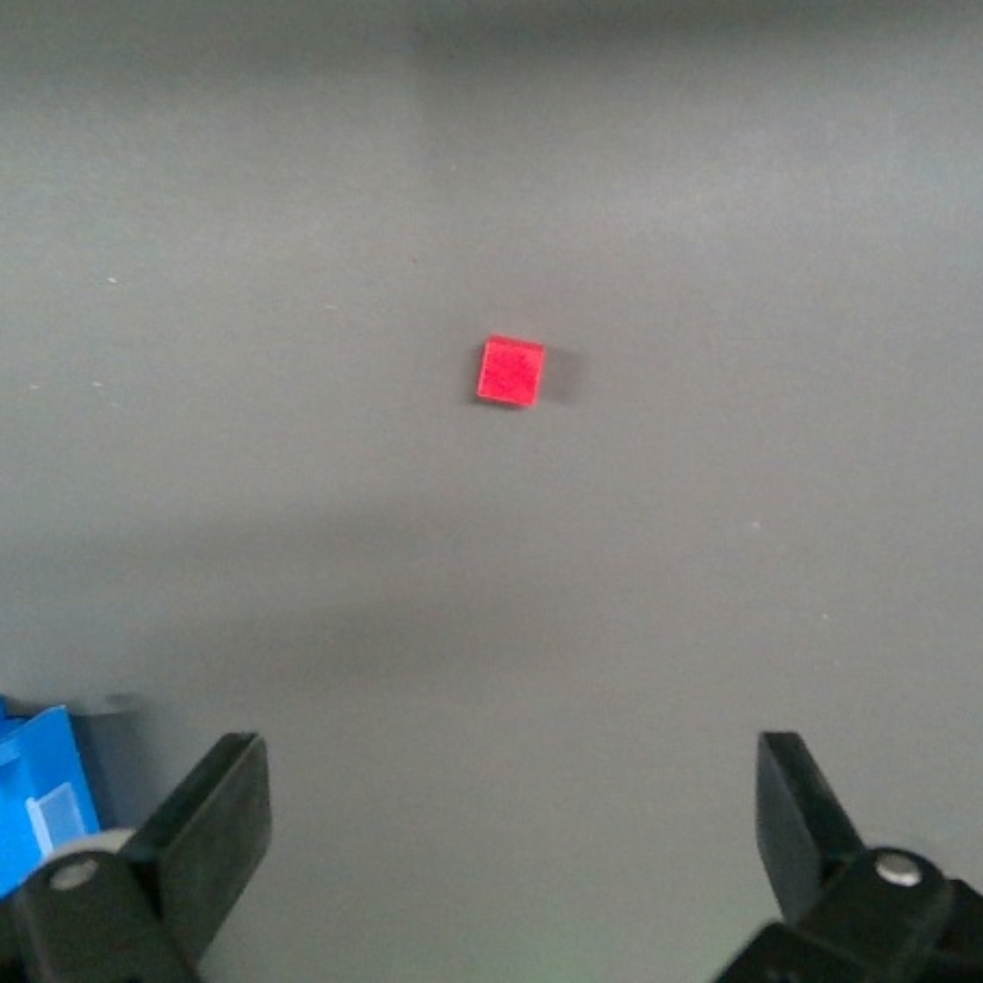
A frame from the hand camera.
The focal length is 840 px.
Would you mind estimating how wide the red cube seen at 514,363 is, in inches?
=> 1.5 inches
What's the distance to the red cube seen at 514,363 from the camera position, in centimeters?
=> 53.7 centimeters
